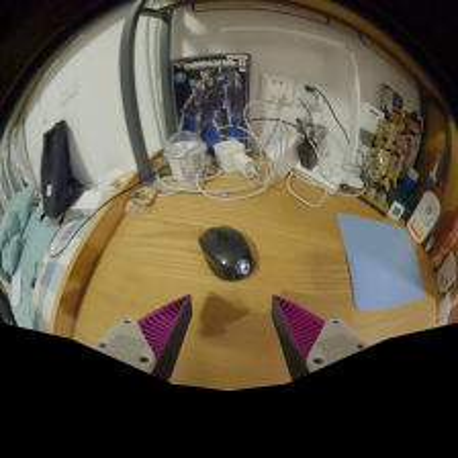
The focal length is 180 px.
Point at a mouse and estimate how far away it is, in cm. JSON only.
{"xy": [225, 252], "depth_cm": 23.7}
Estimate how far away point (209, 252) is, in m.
0.245
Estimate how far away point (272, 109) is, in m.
0.408
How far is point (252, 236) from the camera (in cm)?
29.6
